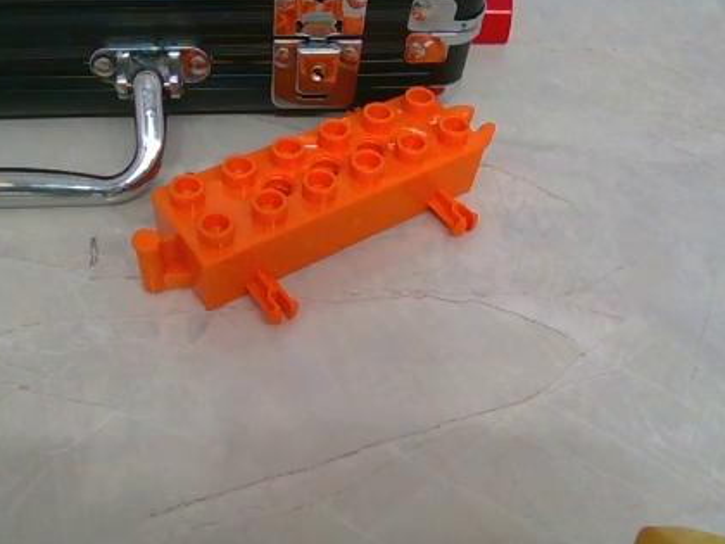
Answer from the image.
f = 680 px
- depth of the spot at pixel <339, 237>: 19.6 centimeters
- depth at the spot at pixel <680, 327>: 19.7 centimeters
- the spot at pixel <394, 78> vs the spot at pixel <658, 482> nearer: the spot at pixel <658, 482>
- the spot at pixel <94, 101> range from camera: 21.5 centimeters
- the spot at pixel <21, 166> depth (from camera): 20.4 centimeters
- the spot at pixel <256, 54> depth: 21.1 centimeters
